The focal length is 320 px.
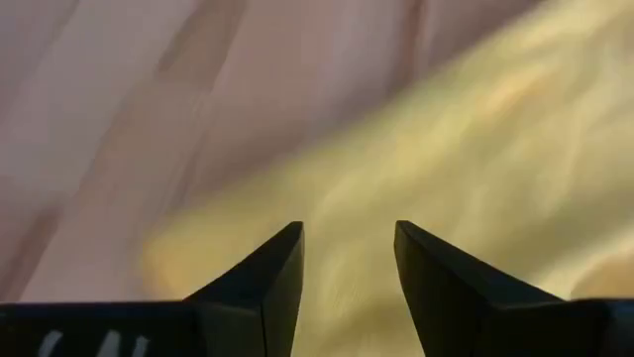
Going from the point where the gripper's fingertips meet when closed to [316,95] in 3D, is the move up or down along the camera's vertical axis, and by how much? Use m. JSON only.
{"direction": "up", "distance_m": 0.059}

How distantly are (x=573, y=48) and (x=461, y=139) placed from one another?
89 mm

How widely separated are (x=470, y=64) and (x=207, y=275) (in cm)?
15.7

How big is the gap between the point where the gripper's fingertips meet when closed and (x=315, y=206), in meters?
0.029

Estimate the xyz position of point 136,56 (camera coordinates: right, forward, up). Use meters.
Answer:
(-0.087, 0.151, 0.059)

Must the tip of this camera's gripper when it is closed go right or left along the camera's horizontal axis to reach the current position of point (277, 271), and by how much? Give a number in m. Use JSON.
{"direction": "left", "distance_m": 0.020}

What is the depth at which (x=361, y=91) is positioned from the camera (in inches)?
6.16

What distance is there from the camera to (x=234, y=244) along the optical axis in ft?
0.419

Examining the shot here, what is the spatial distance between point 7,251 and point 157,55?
0.333ft

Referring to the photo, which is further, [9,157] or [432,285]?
[9,157]

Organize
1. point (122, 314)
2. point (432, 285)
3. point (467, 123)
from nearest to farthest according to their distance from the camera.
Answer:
point (122, 314)
point (432, 285)
point (467, 123)

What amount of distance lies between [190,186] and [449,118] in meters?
0.121

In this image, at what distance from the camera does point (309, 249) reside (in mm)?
129

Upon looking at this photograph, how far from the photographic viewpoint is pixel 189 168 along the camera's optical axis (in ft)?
0.453

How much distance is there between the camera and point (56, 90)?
5.62 inches

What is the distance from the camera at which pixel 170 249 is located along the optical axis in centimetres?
12.8

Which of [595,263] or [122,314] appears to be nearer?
[122,314]

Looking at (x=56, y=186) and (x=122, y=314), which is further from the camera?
(x=56, y=186)

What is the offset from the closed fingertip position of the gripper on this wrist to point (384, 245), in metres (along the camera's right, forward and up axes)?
(0.017, 0.024, -0.009)

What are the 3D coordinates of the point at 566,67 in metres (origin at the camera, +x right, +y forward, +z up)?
(0.129, 0.166, 0.059)

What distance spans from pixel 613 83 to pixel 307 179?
0.170 metres

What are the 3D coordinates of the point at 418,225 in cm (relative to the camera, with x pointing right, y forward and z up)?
(4.3, 13.7, -2.0)

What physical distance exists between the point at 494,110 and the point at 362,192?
0.260 ft

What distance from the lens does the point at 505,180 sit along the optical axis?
0.146m

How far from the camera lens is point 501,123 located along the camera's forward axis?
0.154 meters

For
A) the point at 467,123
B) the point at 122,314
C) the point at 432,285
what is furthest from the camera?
the point at 467,123

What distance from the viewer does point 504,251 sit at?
0.451ft
